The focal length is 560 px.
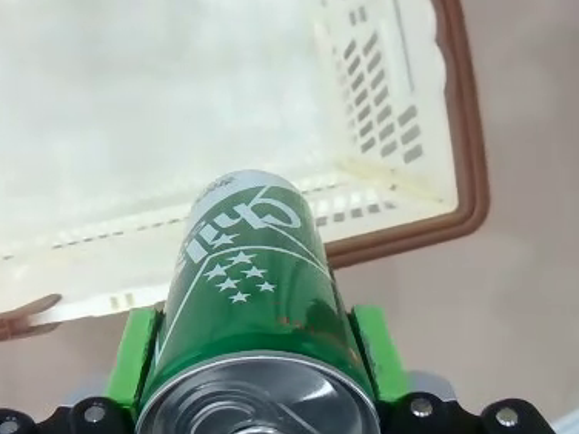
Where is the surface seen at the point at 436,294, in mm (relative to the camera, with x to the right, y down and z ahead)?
(142, 75, 522)

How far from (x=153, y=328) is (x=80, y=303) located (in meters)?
0.137

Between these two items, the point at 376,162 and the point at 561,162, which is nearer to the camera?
the point at 376,162

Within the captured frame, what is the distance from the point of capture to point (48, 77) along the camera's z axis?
0.400 metres

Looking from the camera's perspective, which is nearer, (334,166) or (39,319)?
(39,319)

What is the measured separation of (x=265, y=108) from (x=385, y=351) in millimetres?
346

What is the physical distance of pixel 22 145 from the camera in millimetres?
405

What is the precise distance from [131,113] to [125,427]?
361 millimetres

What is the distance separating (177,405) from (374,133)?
30.8 centimetres

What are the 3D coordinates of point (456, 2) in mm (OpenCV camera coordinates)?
(86, -104, 257)

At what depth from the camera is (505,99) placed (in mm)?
500

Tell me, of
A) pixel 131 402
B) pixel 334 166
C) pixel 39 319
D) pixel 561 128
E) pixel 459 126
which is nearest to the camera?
pixel 131 402

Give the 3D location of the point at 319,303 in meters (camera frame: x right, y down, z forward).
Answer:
(0.007, 0.019, 0.123)

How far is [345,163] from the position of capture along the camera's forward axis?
45.6cm

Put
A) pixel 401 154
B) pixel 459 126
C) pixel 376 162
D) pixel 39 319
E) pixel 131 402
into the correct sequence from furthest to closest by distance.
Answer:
pixel 376 162
pixel 401 154
pixel 459 126
pixel 39 319
pixel 131 402

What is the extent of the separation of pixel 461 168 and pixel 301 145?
20.3 cm

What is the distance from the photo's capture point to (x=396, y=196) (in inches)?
13.48

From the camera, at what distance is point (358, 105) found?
405 mm

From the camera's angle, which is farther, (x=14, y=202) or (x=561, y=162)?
(x=561, y=162)

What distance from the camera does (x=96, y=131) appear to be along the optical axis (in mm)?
418

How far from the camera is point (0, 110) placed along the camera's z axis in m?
0.395

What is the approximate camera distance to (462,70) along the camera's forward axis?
0.263 meters

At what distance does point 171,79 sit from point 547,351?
1.607 ft
